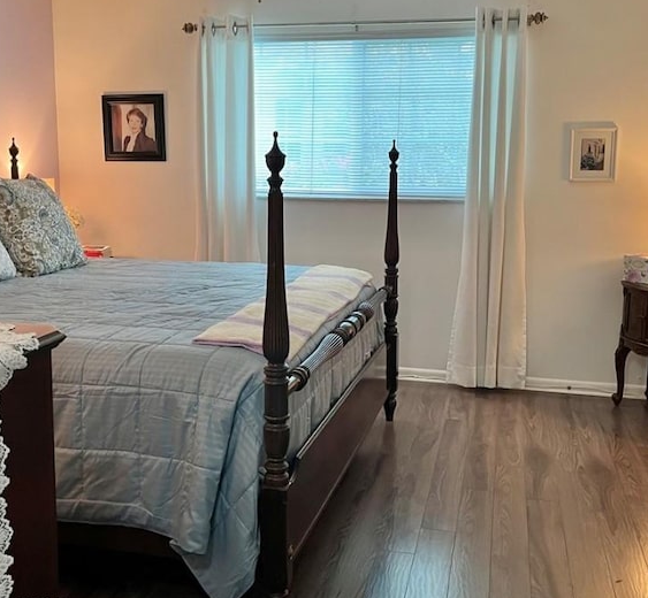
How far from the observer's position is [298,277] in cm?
332

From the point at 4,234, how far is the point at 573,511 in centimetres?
277

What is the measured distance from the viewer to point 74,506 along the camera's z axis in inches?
87.3

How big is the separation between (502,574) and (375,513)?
59 cm

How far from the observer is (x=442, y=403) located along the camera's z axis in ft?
13.8

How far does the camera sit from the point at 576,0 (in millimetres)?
4138

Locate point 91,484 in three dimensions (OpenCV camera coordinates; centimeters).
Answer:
(-70, 56, 220)

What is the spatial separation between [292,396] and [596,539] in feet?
4.38

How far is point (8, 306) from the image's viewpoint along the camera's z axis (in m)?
2.78

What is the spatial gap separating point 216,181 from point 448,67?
5.28 ft

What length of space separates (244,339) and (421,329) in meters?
2.59

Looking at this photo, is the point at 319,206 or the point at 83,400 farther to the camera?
the point at 319,206

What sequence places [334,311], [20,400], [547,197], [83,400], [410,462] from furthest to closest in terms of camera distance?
1. [547,197]
2. [410,462]
3. [334,311]
4. [83,400]
5. [20,400]

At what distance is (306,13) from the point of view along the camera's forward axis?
451 centimetres

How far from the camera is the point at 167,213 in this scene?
16.2ft

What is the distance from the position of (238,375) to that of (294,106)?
9.62ft

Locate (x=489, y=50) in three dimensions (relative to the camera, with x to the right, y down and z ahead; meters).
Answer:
(0.97, -1.45, 4.20)

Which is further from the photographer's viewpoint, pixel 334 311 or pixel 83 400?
pixel 334 311

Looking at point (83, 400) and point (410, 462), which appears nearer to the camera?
point (83, 400)

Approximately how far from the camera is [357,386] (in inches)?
119

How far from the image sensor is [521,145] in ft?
13.9

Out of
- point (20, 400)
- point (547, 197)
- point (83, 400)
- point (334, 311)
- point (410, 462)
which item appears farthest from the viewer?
point (547, 197)

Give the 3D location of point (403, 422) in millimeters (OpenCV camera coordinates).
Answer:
(426, 663, 3889)
